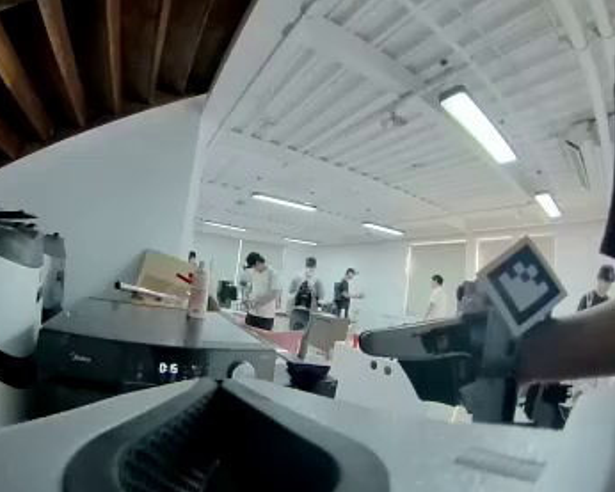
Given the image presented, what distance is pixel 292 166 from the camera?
3755 mm

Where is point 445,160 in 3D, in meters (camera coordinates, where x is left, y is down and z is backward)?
(-1.783, -1.055, -3.407)

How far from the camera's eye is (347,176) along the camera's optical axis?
159.60 inches

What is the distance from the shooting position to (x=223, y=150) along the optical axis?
325.3cm

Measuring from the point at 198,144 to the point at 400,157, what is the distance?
2.497 m

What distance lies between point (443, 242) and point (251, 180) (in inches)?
172.42

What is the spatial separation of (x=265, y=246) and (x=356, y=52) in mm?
4763

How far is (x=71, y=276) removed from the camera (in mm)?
1392

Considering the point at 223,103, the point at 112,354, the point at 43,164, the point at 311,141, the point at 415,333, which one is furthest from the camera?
the point at 311,141

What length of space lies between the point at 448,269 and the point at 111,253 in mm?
6229

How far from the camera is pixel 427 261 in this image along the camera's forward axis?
6235mm

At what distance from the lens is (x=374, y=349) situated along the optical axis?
26.4 cm

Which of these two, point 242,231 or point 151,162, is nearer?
point 151,162

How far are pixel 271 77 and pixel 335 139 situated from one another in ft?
3.936

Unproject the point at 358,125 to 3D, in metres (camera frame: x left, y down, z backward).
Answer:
(-0.577, -1.262, -2.823)

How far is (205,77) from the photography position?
1931mm

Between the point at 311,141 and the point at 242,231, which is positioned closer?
the point at 311,141

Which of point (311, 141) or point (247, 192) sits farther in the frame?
point (247, 192)

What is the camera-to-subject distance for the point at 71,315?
532 millimetres

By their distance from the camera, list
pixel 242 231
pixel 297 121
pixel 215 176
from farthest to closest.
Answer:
pixel 242 231
pixel 215 176
pixel 297 121

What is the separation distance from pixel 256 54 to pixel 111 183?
138.9 centimetres

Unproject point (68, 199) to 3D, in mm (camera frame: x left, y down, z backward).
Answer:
(1649, -353, -1381)

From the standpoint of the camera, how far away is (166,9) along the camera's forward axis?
989 mm
